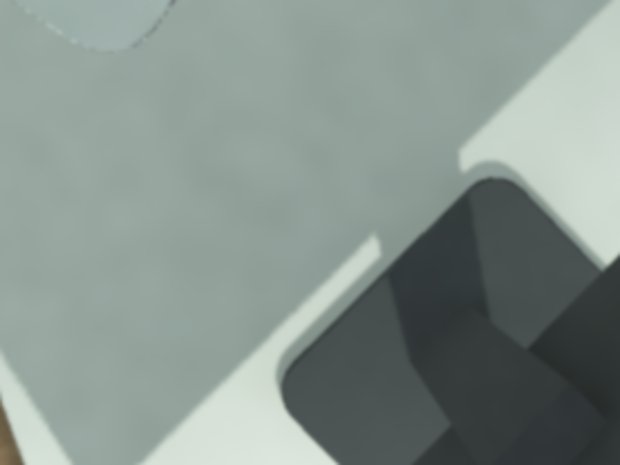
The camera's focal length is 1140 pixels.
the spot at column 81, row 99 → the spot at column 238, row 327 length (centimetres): 18.6
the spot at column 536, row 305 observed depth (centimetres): 78.0
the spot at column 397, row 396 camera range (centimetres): 78.1
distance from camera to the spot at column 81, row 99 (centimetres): 77.0
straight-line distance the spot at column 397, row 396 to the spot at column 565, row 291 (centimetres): 13.5
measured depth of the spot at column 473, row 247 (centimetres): 77.6
